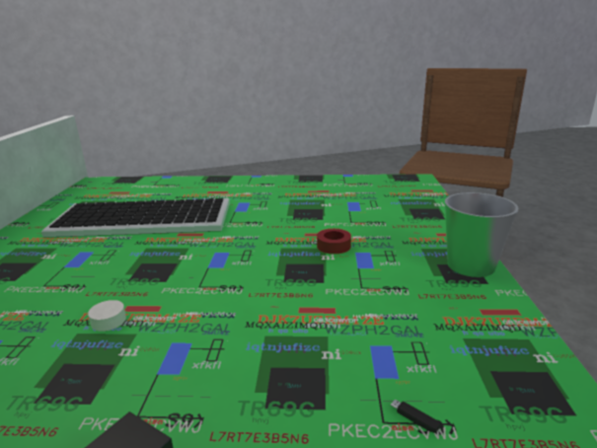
How far would I have to move to get from the plug at pixel 416,415 to the keyboard at pixel 140,217 in a straight line, in cm? Roughly 57.2cm.
How far would I have to move to get from the cap at pixel 107,315 to point 133,223 in a straight line, in cm? Roughly 27.1cm.
How far would I have to move to get from point 122,273 to point 144,293 in a straight line, in cm? Roughly 7.1cm.
How far would I have to move to get from point 578,341 to point 332,337 in a straight line, in cm? Roughly 144.9cm.
How far would I have to move to get from point 100,422 to point 109,302 in a straight line, in cm? Roughly 17.2cm.
Range to point 144,293, in cm? 56.8cm from the camera.
How far off is the cap at pixel 107,315 from whoever took this picture, in cm? About 49.7cm from the camera.
